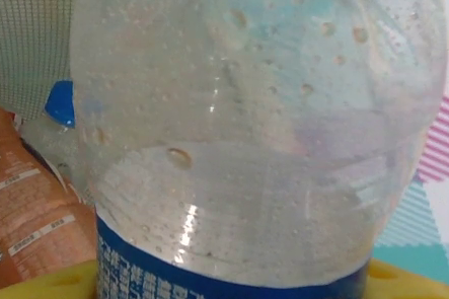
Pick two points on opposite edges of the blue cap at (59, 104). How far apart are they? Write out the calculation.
Real size ≈ 2.5 cm
Endpoints: (59, 81), (59, 123)
Apparent size = 123 − 81 = 42 px
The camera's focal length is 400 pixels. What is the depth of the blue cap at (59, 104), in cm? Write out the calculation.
Depth = focal length × real size ÷ apparent size = 400 × 2.5 ÷ 42 = 23.8 cm
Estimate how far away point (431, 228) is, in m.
0.375
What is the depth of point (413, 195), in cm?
35.5
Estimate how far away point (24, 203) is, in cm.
18.0
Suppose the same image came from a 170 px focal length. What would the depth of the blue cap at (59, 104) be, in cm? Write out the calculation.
Depth = focal length × real size ÷ apparent size = 170 × 2.5 ÷ 42 = 10.1 cm
